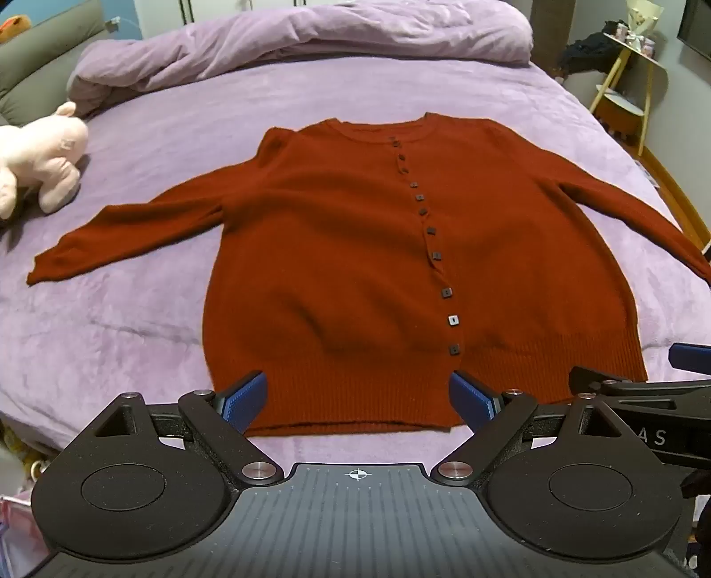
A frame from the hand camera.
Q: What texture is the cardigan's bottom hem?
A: It has a ribbed knit texture.
Q: Which one is closer to the lens, the spot at pixel (104,419) or the spot at pixel (124,506), in this image?
A: the spot at pixel (124,506)
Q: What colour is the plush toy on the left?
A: Pale pink
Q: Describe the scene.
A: A long-sleeved buttoned cardigan is spread out on a bed, with bunched bedding behind it and a plush toy to the left. A small table with wooden legs stands in the far right corner. Black gripper parts fill the bottom of the view.
Q: which of the rust-red buttoned cardigan at pixel (337,248) and the bunched purple duvet at pixel (310,40) does the camera see from farther away
A: the bunched purple duvet
